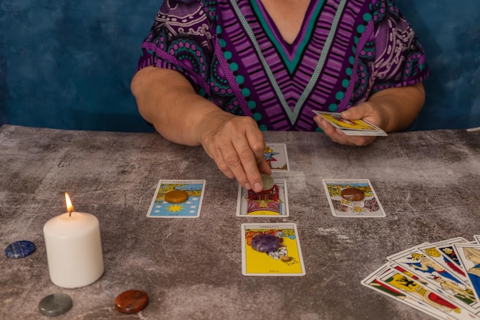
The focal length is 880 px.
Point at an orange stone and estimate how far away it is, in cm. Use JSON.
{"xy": [131, 301], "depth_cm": 92.2}
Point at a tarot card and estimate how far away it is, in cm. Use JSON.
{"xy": [351, 125], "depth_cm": 128.3}
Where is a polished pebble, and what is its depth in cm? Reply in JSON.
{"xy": [55, 305], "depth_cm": 92.3}
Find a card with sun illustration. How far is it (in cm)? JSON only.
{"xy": [177, 199], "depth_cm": 113.6}
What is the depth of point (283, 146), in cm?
133.0
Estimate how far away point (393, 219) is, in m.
1.10
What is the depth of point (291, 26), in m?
1.45
